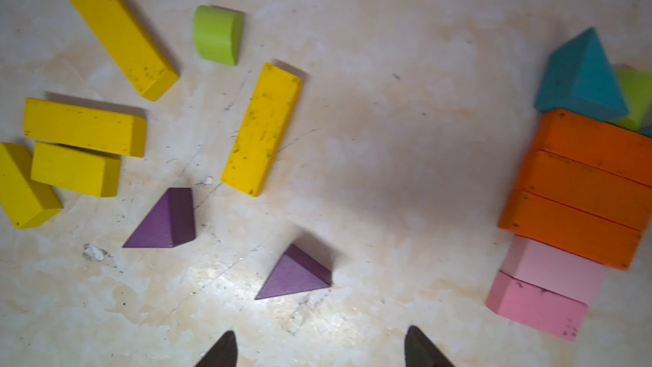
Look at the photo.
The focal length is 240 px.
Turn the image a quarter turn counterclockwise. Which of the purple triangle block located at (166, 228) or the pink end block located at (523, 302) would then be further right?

the pink end block

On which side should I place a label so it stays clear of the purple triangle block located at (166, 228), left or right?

right

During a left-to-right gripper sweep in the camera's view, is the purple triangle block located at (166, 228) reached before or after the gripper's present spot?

before

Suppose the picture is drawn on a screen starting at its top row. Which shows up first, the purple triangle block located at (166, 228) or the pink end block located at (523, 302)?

the purple triangle block

